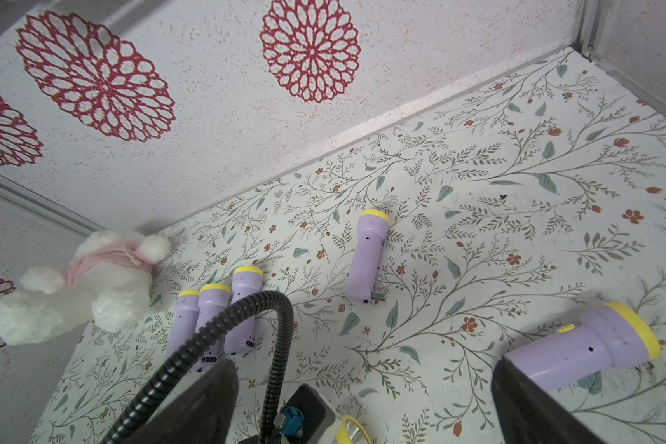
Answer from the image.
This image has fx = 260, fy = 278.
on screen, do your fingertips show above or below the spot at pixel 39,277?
below
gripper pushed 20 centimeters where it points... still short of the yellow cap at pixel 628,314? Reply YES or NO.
NO
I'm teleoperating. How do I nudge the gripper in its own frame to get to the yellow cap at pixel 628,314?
21.5 centimeters right, 6.7 centimeters down and 10.1 centimeters forward
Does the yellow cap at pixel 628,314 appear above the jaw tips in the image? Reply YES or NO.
YES
